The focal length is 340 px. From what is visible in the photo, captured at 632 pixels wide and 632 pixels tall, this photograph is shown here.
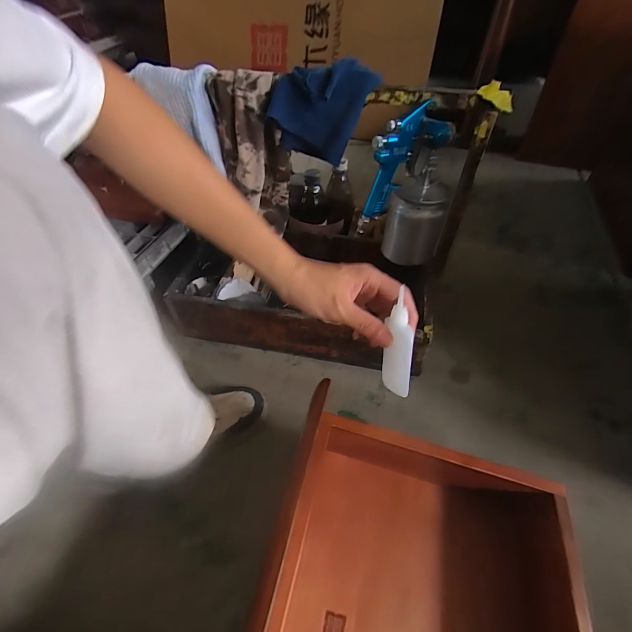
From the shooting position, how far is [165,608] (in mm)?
424

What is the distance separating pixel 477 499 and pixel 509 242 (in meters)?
0.588

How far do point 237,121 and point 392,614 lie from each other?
662mm

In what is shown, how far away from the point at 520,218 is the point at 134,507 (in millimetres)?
1153

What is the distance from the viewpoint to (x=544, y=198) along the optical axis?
1.027 metres

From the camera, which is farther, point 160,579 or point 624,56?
point 624,56

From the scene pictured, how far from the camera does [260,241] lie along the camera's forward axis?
1.103 ft

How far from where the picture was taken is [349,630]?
370 millimetres

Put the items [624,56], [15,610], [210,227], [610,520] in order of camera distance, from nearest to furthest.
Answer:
[210,227]
[15,610]
[610,520]
[624,56]

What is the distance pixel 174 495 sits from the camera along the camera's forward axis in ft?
1.629

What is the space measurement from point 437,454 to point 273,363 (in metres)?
0.348

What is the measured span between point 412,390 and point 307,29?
3.986 ft

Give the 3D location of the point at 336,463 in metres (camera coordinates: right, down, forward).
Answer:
(0.028, 0.206, 0.474)

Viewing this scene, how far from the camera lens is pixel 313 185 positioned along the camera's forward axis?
2.217 ft

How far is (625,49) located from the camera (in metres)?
0.857

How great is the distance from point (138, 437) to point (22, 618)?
1.089 feet

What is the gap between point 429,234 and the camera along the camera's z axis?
1.866 ft

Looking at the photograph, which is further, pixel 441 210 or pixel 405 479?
pixel 441 210

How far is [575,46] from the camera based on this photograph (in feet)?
2.882

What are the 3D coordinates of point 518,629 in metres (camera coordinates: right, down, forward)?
(0.251, 0.388, 0.422)

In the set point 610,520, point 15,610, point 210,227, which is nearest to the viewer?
point 210,227

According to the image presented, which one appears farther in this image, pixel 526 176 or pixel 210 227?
pixel 526 176

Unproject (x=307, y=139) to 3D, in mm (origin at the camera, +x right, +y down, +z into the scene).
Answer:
(-12, -257, 497)
